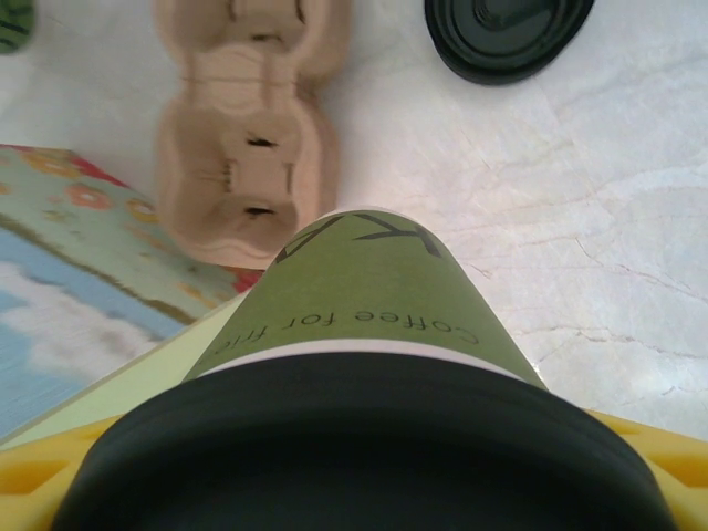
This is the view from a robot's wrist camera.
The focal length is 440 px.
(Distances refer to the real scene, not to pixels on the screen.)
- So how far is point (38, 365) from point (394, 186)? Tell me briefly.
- Roughly 238 millimetres.
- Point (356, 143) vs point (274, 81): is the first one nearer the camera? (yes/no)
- No.
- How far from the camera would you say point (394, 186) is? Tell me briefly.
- Maybe 320 millimetres.
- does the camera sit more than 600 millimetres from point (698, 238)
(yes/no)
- No.
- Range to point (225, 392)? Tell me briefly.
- The camera is 55 millimetres from point (225, 392).
